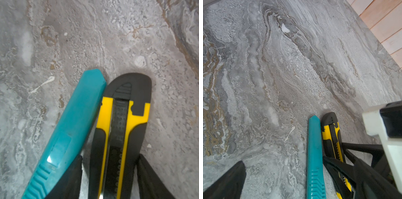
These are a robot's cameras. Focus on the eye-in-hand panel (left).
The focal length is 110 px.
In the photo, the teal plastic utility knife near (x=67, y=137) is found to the left of the gripper.
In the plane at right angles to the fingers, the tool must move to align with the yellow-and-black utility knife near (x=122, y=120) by 1 cm right and 3 cm up.
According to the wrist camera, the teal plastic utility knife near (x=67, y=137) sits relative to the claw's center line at 2 cm up.
